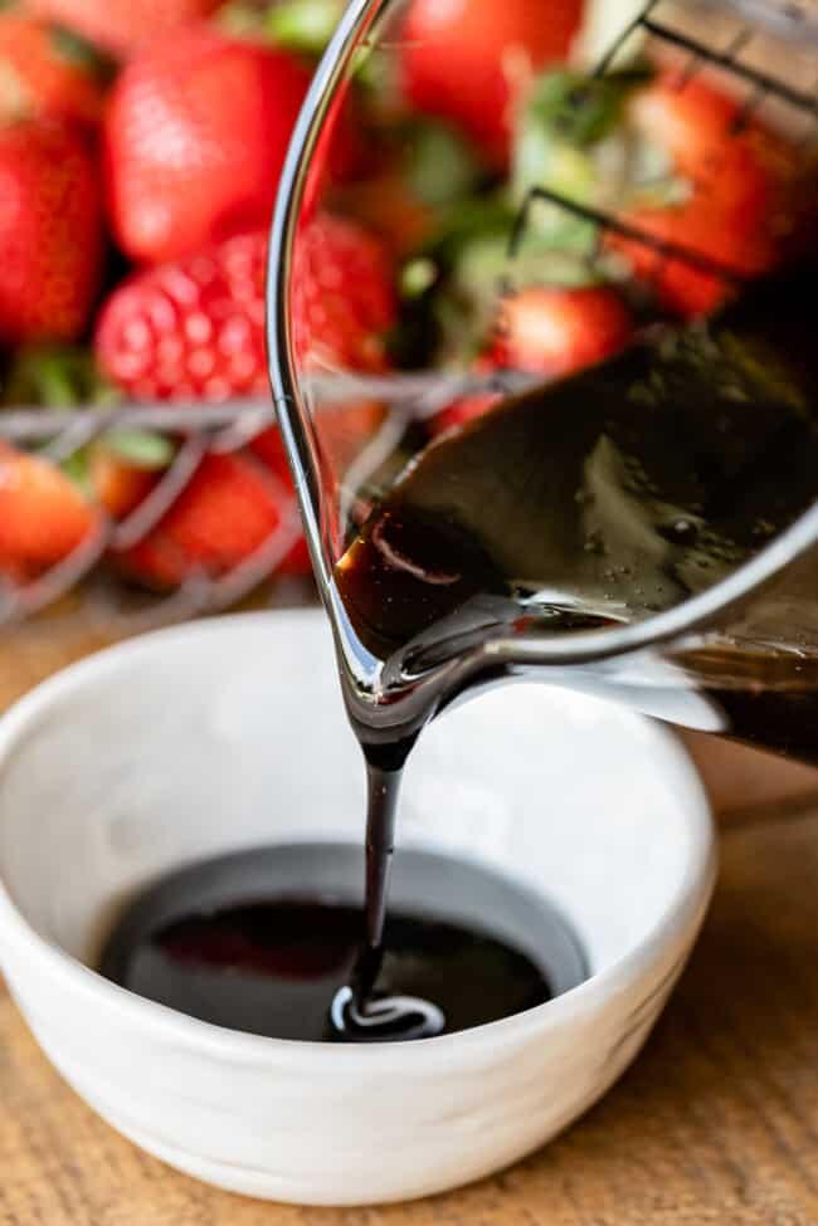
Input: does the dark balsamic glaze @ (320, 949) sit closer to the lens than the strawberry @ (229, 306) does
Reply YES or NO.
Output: YES
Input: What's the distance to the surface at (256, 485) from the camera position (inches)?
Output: 15.6 in
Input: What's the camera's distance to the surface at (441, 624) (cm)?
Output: 29.1 cm
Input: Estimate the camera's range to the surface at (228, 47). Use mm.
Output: 411 mm
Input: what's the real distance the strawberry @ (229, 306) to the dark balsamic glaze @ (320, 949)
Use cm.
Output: 11.2 cm
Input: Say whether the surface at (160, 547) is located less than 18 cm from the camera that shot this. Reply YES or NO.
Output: NO
